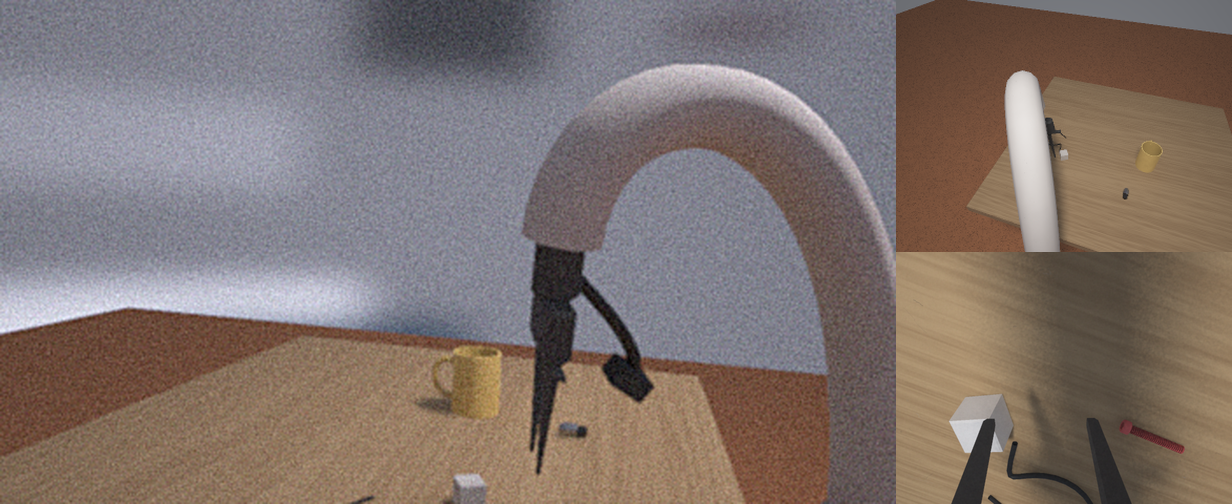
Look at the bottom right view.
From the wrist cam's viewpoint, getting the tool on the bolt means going down.
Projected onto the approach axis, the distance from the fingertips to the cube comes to 5.6 cm.
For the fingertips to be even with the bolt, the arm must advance 5.5 cm.
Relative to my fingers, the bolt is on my right.
